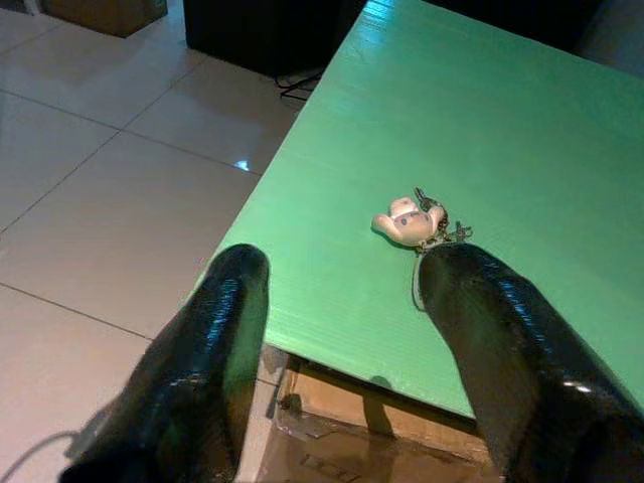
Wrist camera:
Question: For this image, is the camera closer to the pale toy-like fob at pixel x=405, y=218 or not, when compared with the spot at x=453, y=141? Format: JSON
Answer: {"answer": true}

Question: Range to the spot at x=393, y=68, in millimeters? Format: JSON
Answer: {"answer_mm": 455}

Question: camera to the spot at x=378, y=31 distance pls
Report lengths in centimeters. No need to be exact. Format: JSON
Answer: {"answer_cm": 51}

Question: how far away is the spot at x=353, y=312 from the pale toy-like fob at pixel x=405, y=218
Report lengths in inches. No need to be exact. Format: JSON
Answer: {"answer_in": 3}

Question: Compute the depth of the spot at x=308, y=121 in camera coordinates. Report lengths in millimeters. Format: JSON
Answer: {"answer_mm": 362}

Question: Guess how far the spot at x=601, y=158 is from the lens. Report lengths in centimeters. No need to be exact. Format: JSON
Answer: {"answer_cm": 43}

